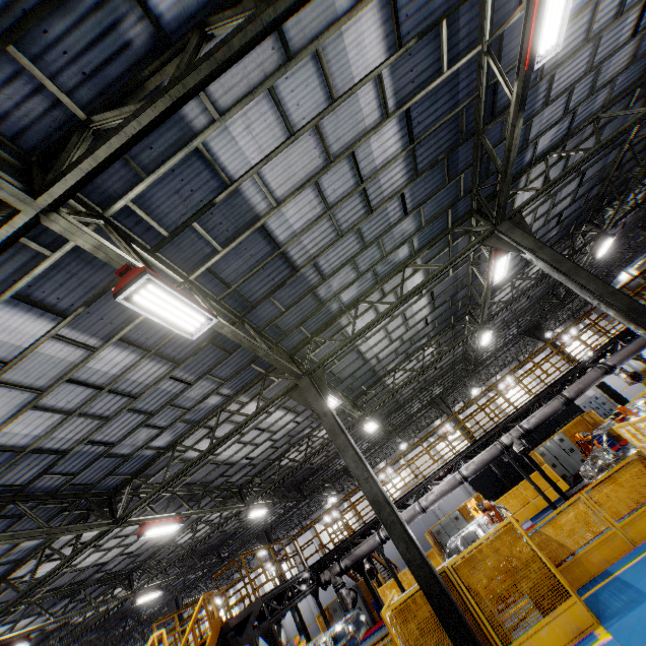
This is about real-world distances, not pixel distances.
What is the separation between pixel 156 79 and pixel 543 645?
12335 mm

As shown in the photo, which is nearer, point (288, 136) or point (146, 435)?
point (288, 136)

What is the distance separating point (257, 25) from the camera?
356cm

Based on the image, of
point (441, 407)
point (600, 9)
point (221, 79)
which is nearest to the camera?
point (221, 79)

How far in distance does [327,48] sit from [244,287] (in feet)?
15.7

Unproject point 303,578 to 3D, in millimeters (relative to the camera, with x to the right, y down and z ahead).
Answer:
(-826, 10710, 13627)

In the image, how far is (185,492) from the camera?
13.8 meters

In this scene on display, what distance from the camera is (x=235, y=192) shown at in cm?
598

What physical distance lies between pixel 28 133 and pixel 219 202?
2607 mm

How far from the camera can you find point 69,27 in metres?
3.65

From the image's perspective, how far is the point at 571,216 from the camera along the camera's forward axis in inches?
609

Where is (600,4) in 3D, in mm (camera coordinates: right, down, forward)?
(6339, -7262, 7393)

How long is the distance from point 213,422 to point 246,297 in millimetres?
5631

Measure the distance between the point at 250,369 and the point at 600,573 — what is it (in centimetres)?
1082

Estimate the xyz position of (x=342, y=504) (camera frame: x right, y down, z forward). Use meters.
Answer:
(2.20, 20.03, 35.90)

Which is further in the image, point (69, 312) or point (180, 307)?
point (69, 312)

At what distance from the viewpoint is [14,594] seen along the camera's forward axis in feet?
41.2

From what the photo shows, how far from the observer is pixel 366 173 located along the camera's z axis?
725 cm

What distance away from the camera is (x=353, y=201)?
765 centimetres

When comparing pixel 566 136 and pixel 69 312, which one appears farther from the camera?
pixel 566 136

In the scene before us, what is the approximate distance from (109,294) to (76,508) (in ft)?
29.3

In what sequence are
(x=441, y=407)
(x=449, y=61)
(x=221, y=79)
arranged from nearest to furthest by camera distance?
(x=221, y=79), (x=449, y=61), (x=441, y=407)

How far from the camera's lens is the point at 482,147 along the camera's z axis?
843cm
